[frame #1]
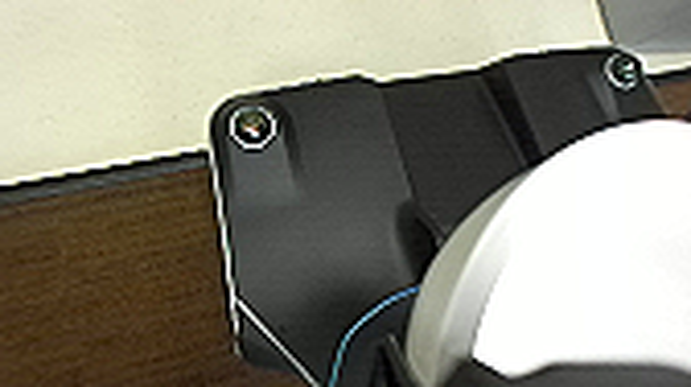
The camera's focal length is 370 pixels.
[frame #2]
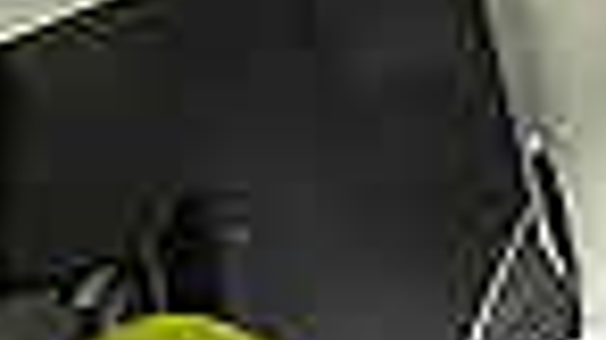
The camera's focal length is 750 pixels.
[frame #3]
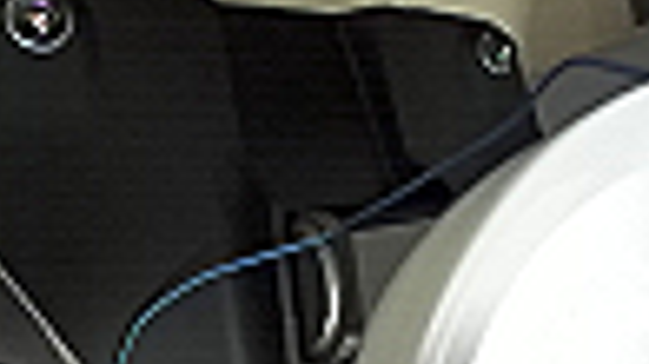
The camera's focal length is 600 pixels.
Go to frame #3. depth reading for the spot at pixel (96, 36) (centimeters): 50.6
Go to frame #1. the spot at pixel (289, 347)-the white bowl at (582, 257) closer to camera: white bowl at (582, 257)
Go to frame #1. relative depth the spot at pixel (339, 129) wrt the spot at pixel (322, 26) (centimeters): -33.9
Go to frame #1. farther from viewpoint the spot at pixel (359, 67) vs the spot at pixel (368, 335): spot at pixel (359, 67)
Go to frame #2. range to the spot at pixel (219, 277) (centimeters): 48.5
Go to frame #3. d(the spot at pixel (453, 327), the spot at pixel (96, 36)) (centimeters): 43.5
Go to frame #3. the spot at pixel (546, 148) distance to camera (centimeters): 17.0
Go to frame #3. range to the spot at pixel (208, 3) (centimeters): 56.9
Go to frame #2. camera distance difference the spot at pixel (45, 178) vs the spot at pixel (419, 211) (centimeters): 14.8
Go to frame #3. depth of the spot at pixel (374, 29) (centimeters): 69.0
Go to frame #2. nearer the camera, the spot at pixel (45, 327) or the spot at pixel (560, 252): spot at pixel (45, 327)
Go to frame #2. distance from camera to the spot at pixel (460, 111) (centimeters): 46.7
